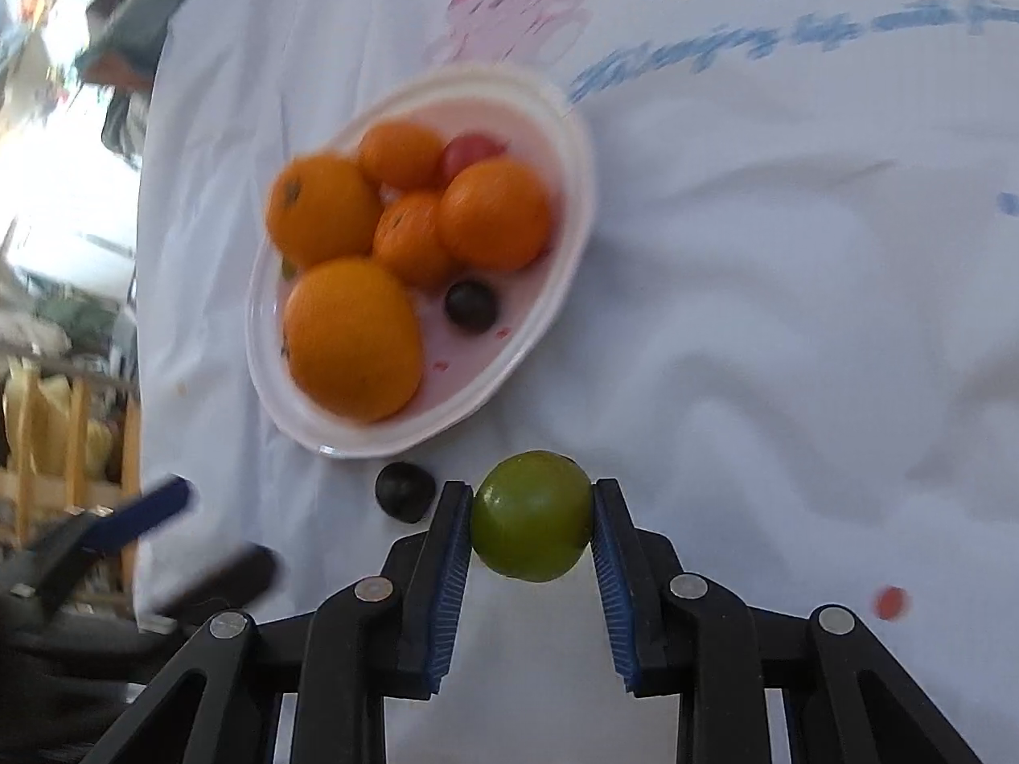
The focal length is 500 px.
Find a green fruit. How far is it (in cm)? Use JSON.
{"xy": [531, 519], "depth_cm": 11.0}
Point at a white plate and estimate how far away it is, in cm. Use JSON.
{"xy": [512, 105], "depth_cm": 20.6}
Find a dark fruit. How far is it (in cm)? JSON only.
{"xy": [405, 490], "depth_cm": 18.4}
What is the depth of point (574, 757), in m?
0.128
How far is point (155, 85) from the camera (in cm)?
33.2
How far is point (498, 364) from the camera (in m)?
0.169
